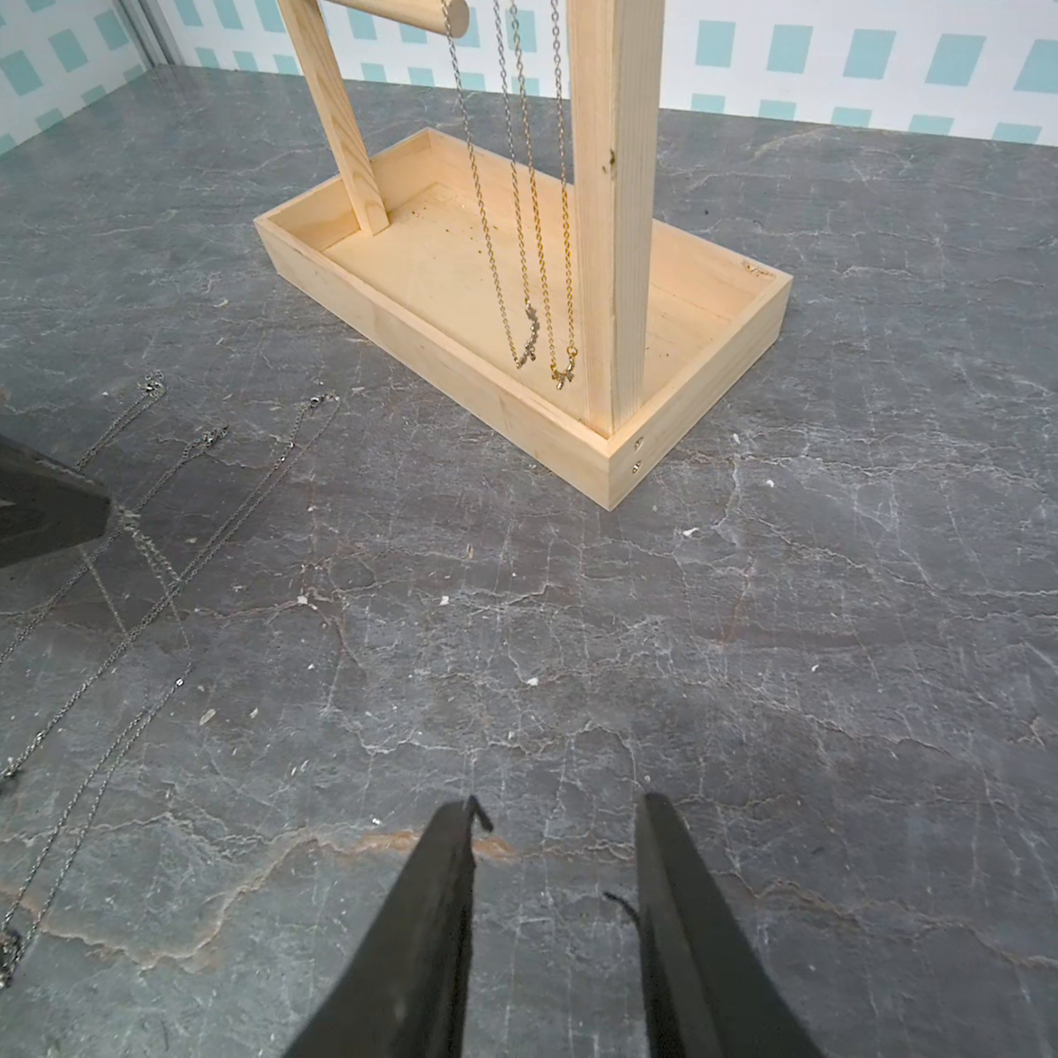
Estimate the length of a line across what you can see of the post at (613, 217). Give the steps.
Real size ≈ 2.8 cm
Edges: (575, 217), (652, 217)
Apparent size = 652 − 575 = 77 px
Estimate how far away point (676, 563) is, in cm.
26.4
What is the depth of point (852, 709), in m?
0.22
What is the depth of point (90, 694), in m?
0.25
